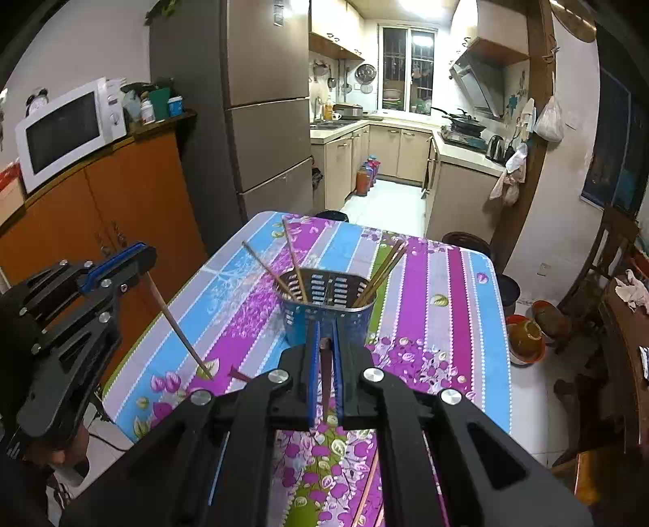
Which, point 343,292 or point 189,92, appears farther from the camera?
point 189,92

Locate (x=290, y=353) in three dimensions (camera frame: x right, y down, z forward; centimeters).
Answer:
(-1.5, 3.5, 9.7)

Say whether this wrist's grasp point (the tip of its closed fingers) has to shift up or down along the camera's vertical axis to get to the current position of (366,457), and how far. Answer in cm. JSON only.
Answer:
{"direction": "down", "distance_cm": 24.7}

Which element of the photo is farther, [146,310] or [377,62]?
[377,62]

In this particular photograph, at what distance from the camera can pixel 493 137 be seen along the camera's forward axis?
135.8 centimetres

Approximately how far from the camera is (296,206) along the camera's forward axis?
1.336m

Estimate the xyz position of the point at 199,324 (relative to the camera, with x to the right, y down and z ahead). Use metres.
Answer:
(-0.274, 0.123, 0.479)

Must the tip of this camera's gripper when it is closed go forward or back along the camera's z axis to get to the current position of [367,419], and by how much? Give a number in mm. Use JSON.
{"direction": "back", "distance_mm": 63}

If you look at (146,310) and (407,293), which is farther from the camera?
(146,310)

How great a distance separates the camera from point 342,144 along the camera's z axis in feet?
6.246

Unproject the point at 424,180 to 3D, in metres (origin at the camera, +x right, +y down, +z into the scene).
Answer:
(1.237, -1.107, 2.844)

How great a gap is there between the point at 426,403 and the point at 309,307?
28.5 centimetres

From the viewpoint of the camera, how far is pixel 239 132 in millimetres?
786

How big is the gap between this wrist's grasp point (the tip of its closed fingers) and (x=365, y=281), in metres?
0.261

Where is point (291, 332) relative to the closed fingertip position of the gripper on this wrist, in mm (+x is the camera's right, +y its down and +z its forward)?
(-60, 74, 281)

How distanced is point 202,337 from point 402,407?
0.491m

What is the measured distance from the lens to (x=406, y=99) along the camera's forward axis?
273.6 centimetres

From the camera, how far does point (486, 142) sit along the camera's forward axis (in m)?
1.575

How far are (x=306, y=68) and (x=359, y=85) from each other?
2299mm

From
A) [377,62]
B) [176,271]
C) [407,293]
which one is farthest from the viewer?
[377,62]

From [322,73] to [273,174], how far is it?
2190 mm

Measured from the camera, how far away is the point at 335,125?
85.39 inches

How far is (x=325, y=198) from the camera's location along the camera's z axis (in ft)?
6.314

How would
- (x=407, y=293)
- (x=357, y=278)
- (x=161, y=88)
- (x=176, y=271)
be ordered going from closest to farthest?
(x=357, y=278), (x=407, y=293), (x=161, y=88), (x=176, y=271)

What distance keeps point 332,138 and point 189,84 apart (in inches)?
48.82

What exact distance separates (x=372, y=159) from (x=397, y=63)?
155.3 centimetres

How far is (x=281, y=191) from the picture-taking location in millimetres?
1148
